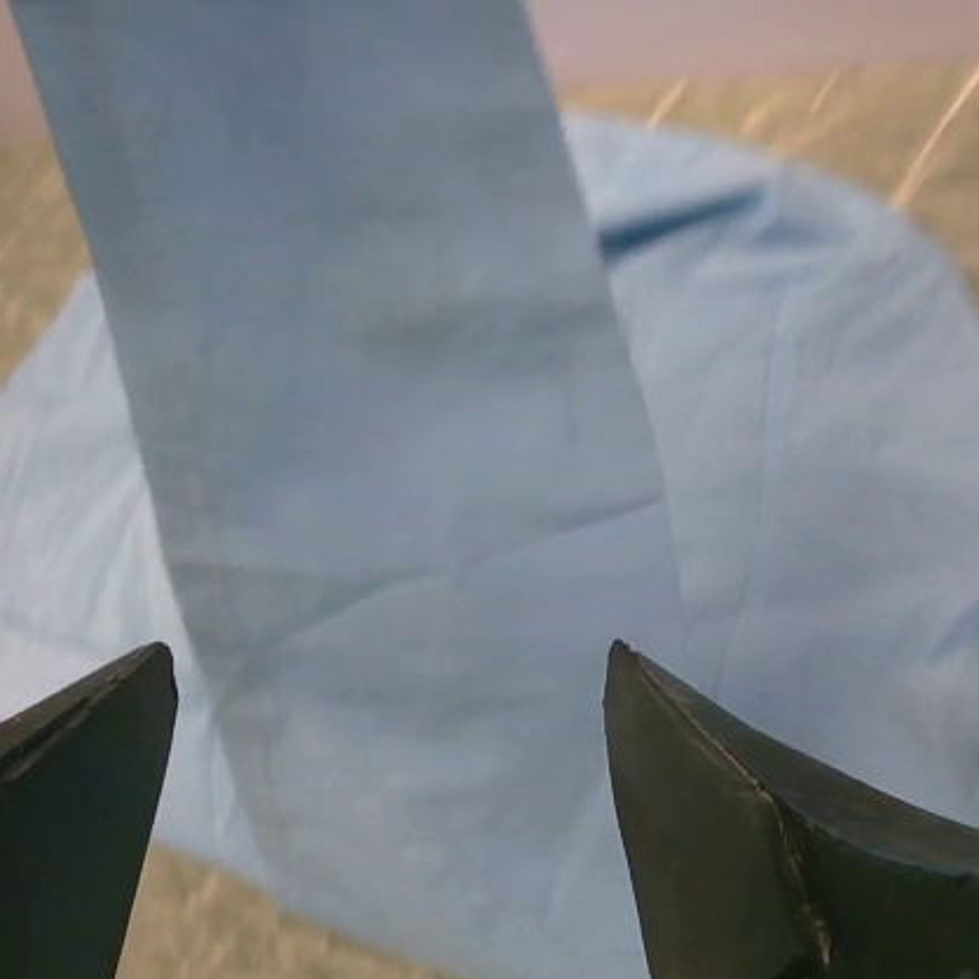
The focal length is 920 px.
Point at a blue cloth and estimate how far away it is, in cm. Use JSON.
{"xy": [879, 603], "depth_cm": 36.3}
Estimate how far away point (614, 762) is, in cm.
14.0
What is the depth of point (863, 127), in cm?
45.8
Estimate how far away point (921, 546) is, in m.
0.364
